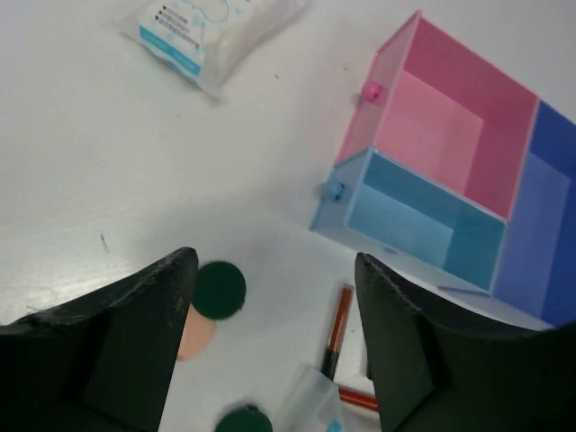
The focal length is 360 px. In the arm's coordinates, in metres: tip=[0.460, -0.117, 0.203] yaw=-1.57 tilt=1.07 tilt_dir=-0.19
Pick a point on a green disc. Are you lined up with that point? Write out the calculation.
Green disc: pixel (219, 296)
Where the gripper would land if lowered straight down: (216, 267)
Gap right in the image ~ 0.004 m
Gap up in the image ~ -0.026 m
Image right, in the arm's axes = (cos(yaw), sin(yaw)) = (cos(-1.57), sin(-1.57)) = (0.001, -1.000)
Image up, in the arm's axes = (-sin(yaw), cos(yaw)) = (1.000, 0.001)
Move = gap right * image right + gap up * image up = 0.004 * (0.001, -1.000) + (-0.026) * (1.000, 0.001) = (-0.026, -0.004) m
Goal = tip + move = (0.460, -0.117) + (-0.026, -0.004) = (0.434, -0.121) m
Length of the move = sqrt((-0.026)**2 + (-0.004)**2) = 0.026 m
Lined up (within 0.02 m)? 0.026 >= 0.02, so no
